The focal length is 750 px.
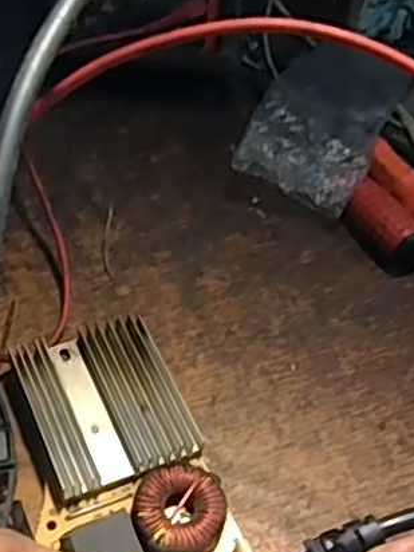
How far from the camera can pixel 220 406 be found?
1.062 feet

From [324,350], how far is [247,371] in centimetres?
4.0

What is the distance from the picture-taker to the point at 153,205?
40.0 centimetres

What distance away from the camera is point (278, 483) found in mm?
304

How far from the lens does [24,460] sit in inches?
11.65

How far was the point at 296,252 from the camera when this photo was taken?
390mm

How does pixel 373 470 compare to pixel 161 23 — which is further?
pixel 161 23

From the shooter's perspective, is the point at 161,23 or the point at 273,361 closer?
the point at 273,361

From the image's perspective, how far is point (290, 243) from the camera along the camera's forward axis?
0.39 metres

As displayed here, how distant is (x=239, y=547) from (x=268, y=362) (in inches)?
3.66

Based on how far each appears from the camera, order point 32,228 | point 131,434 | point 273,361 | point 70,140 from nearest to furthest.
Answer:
1. point 131,434
2. point 273,361
3. point 32,228
4. point 70,140

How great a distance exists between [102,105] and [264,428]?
8.81 inches

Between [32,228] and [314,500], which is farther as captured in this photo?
[32,228]

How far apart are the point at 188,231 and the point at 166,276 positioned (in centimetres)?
3.3

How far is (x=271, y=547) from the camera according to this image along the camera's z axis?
287mm

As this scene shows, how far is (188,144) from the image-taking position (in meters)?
0.43

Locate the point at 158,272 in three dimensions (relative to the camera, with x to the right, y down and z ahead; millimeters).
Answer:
(-24, -1, 369)

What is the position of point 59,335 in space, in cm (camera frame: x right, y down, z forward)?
(-6.7, 2.7, 33.7)

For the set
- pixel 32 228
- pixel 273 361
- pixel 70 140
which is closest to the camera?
pixel 273 361

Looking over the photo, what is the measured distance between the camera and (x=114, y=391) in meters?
0.31

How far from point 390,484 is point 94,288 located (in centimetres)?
16.1

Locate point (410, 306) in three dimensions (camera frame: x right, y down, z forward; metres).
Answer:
(0.100, 0.016, 0.376)
